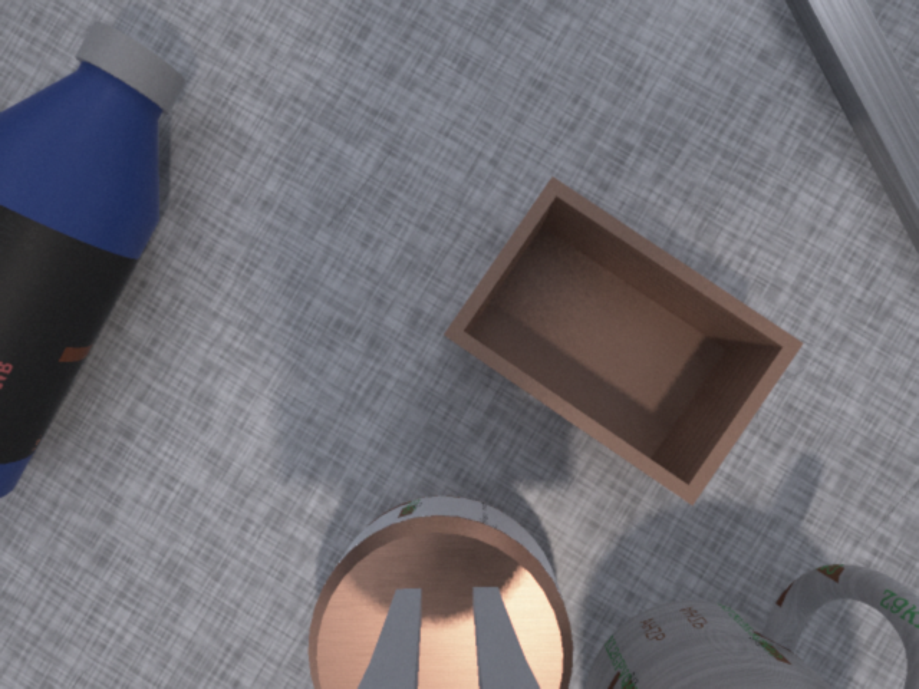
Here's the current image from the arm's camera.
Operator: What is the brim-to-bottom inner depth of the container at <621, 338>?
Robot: 0.039 m
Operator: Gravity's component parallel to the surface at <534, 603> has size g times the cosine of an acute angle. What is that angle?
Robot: 90 degrees
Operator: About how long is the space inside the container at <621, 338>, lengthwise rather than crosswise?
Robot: 0.081 m
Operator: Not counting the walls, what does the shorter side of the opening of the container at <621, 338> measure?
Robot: 0.050 m
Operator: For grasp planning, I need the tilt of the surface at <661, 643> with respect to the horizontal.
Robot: 89 degrees
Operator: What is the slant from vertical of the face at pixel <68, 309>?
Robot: 19 degrees
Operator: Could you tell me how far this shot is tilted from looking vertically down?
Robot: 2 degrees
